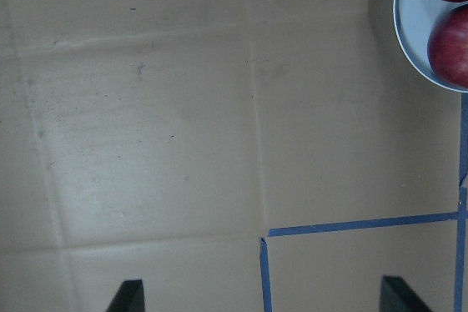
How far is the apple located at <461, 43> beyond where the jaws currently end, along the gripper axis?
1. 4.9 cm 2. 42.1 cm 3. 20.6 cm 4. 10.1 cm
=> 3.
Looking down from my wrist, is the apple located at <461, 43> off to my left?
1. Yes 2. No
=> 2.
Report the apple located at <461, 43>'s offset above or below the gripper's aim line in the gripper's own frame.
1. 13.3 cm up 2. 13.3 cm down
=> 1.
